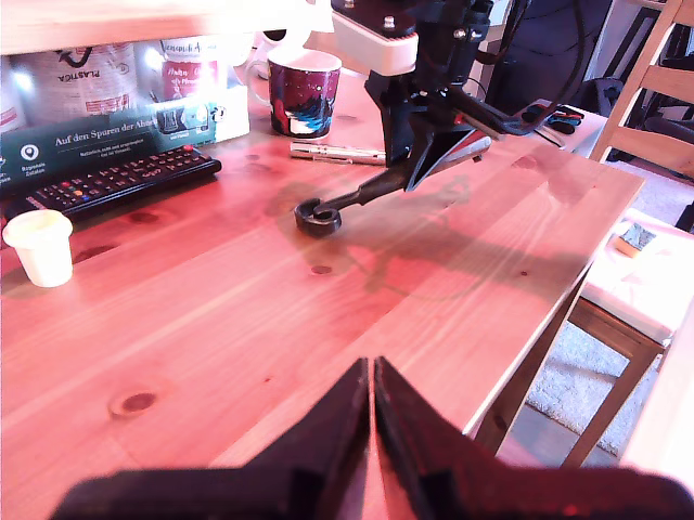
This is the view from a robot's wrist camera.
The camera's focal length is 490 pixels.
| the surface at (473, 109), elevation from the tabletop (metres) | 0.118 |
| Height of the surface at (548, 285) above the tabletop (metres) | 0.000 |
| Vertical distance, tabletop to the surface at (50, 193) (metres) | 0.020 |
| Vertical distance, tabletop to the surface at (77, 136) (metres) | 0.038 |
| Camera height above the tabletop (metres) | 0.225 |
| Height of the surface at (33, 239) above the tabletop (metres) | 0.038 |
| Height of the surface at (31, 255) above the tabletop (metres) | 0.027 |
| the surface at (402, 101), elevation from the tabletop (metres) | 0.104 |
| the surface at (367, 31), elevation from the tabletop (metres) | 0.163 |
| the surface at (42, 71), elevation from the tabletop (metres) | 0.092 |
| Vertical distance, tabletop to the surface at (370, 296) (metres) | 0.000 |
